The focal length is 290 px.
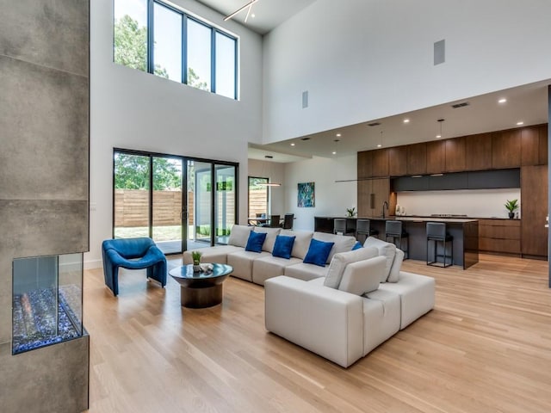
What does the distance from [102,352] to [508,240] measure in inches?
338

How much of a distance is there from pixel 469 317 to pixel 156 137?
270 inches

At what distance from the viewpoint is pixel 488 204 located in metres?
7.82

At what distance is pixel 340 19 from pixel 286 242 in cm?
552

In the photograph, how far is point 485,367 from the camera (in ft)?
7.94

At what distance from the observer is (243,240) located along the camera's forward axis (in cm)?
600

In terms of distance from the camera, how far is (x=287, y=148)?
983 centimetres

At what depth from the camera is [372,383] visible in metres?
2.21

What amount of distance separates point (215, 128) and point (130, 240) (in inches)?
166

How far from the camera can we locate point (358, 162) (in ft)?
33.7

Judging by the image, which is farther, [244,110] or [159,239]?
[244,110]

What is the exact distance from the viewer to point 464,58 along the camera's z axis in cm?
501

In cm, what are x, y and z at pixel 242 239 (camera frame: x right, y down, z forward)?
(-68, 68, 601)

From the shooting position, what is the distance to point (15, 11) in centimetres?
162

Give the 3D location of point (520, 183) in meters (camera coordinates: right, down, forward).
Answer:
(5.93, -0.55, 7.13)

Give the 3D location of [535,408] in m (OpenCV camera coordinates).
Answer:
(1.71, 1.33, 1.94)

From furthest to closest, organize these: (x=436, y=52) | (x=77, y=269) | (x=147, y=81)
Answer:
(x=147, y=81)
(x=436, y=52)
(x=77, y=269)

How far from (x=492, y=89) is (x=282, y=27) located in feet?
19.3

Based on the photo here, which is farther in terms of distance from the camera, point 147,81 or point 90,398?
point 147,81

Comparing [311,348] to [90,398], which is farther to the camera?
[311,348]

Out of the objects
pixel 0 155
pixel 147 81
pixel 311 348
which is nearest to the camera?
pixel 0 155

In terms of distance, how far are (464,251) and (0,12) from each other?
7168mm

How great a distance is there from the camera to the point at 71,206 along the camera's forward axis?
1.80 meters
